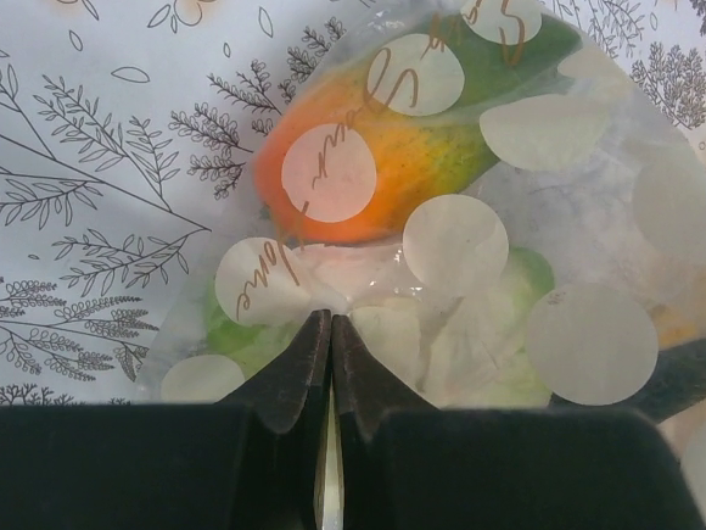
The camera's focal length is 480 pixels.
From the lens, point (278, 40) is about 17.4 cm away.
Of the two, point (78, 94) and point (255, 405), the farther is point (78, 94).
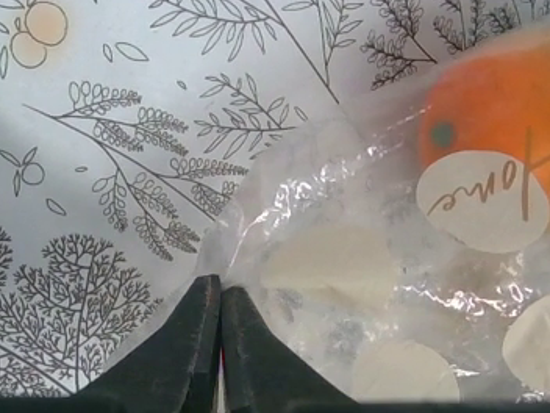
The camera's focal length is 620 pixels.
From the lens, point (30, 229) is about 15.4 cm away.
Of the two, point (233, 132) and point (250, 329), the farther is point (233, 132).
